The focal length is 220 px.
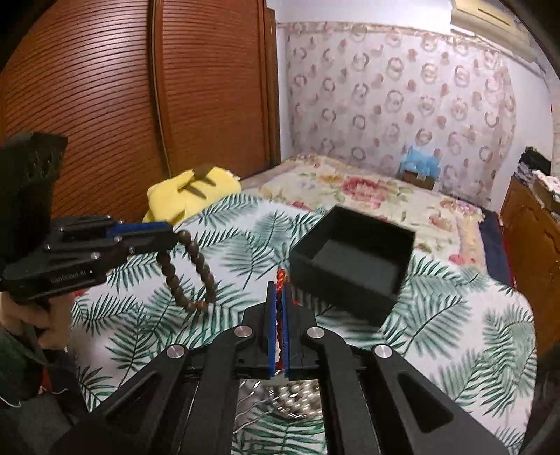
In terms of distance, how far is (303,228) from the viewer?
36.8cm

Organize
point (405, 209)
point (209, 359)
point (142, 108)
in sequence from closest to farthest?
point (209, 359) → point (142, 108) → point (405, 209)

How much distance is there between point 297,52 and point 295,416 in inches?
98.59

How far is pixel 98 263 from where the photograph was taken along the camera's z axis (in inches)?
3.80

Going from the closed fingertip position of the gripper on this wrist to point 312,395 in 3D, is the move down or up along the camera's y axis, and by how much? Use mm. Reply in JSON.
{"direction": "down", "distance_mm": 95}

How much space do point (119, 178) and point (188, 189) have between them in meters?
0.332

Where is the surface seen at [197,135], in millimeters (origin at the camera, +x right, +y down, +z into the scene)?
(-379, -471, 883)

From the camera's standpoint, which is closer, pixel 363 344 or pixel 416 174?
pixel 363 344

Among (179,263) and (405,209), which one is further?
(405,209)

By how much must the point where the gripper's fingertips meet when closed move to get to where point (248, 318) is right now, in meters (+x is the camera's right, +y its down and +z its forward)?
(-0.015, 0.000, -0.038)

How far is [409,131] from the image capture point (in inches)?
59.63

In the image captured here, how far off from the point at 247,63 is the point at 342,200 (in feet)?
3.084

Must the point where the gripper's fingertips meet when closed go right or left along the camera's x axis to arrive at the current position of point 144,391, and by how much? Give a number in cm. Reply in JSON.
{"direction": "left", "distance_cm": 4.5}

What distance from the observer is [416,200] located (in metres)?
1.020

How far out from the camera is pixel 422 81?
117.1 cm

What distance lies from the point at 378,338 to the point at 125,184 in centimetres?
93.9

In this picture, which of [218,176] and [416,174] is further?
[416,174]

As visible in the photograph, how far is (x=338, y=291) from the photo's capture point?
219 mm

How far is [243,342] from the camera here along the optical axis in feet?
0.242

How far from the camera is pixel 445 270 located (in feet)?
0.845

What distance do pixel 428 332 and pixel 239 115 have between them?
1.226 meters

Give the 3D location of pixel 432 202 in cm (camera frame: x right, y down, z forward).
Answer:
(87.8, -19.6, 99.4)

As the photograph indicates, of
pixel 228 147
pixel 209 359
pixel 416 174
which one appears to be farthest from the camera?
pixel 416 174

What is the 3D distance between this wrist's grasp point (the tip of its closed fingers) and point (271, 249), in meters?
0.201

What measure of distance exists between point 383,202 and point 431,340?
0.942 metres

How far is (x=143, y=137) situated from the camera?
688 millimetres

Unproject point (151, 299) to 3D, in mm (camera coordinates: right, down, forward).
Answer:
(-177, 87, 254)
